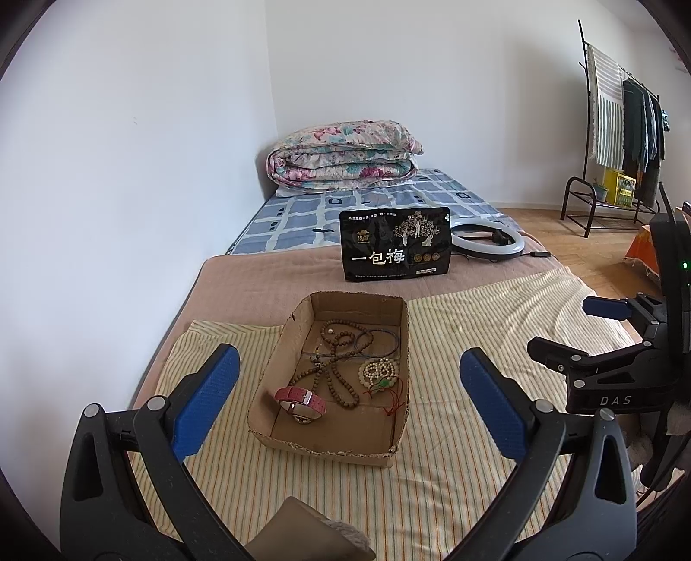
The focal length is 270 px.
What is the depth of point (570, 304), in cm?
41.6
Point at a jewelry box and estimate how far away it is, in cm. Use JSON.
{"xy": [391, 453], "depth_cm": 21.3}
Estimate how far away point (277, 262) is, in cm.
66.4
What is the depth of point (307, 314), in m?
0.44
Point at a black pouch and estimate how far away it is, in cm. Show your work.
Position in the image: (395, 244)
Edge pixels: (341, 246), (452, 240)
Span in pixels = √((452 − 341)² + (246 − 240)²) = 111 px
Real span ≈ 23.7 cm
Distance = focal length × real span ÷ span in pixels = 270 × 23.7 ÷ 111 = 57.6 cm
